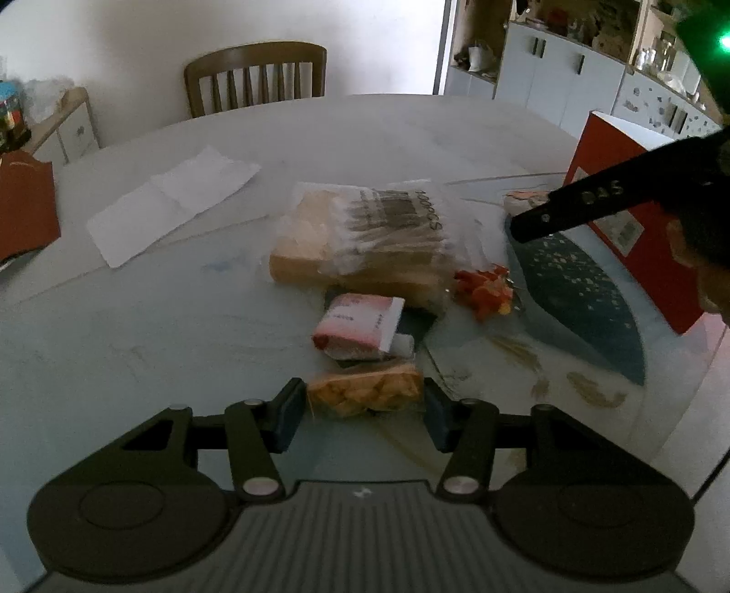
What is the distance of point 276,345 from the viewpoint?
0.190 m

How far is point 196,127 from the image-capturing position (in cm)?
39.5

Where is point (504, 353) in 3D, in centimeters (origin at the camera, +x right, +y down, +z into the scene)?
(8.7, 3.0, 19.4)

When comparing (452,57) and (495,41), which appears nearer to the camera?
(495,41)

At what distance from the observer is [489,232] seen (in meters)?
0.269

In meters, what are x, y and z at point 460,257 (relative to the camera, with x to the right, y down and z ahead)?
(0.057, -0.027, 0.189)

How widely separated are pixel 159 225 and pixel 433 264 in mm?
231

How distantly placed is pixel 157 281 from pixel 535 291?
0.904 ft

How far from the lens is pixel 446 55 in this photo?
2398 millimetres

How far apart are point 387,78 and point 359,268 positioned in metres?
1.268

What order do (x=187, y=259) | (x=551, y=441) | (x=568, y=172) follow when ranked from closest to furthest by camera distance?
(x=551, y=441) < (x=187, y=259) < (x=568, y=172)

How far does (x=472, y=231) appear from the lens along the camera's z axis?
0.211 meters

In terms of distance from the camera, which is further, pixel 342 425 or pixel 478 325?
pixel 478 325

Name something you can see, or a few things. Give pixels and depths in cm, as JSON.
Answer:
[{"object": "table", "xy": [374, 137], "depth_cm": 37.4}, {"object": "tan block", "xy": [297, 262], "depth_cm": 20.4}, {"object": "pink-and-white sachet", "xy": [358, 330], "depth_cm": 16.9}]

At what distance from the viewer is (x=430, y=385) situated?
134mm

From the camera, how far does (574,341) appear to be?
20.1cm

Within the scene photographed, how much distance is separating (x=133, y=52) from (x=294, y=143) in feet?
3.015

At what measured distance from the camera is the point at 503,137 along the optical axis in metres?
0.425
